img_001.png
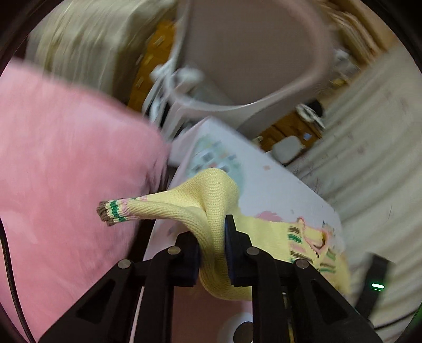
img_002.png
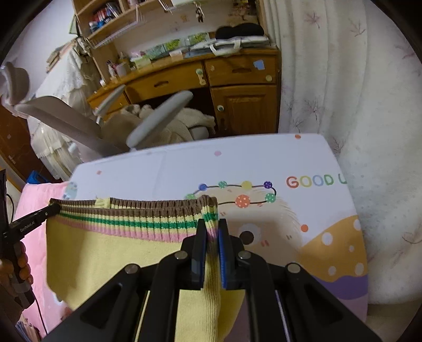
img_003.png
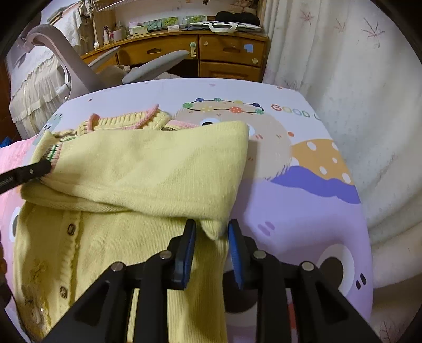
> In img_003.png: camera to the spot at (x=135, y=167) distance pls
14.3 cm.
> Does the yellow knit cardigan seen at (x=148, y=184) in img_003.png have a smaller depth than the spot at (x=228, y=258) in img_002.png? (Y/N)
N.
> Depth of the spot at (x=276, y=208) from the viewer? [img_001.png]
27.1 cm.
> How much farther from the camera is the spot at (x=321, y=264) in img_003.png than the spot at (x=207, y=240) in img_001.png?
2.6 cm.
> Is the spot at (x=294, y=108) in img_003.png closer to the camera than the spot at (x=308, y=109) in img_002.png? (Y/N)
Y.
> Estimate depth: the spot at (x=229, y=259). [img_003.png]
12.4 cm.
